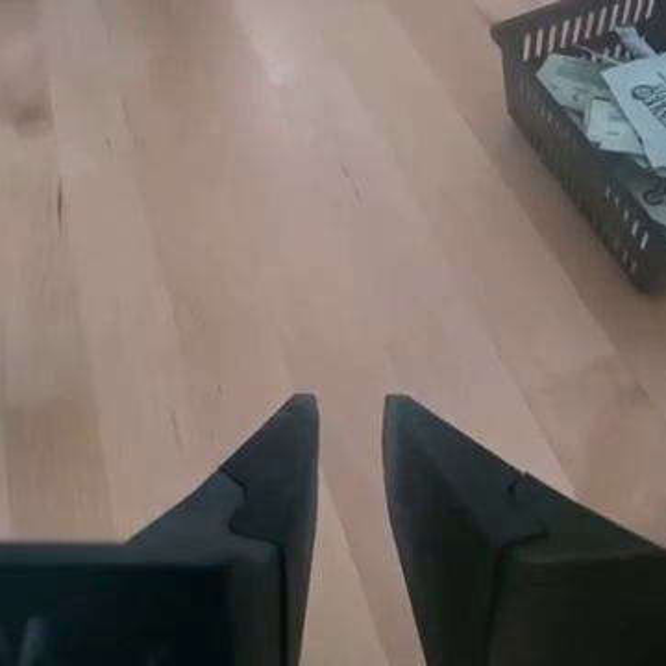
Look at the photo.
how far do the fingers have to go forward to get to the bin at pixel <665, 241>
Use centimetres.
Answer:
Approximately 13.2 cm.
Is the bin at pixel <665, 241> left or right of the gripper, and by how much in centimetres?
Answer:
Just about 13.2 cm right.
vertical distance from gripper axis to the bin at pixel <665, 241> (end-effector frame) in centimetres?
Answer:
Shift 0.8 cm up to line up.
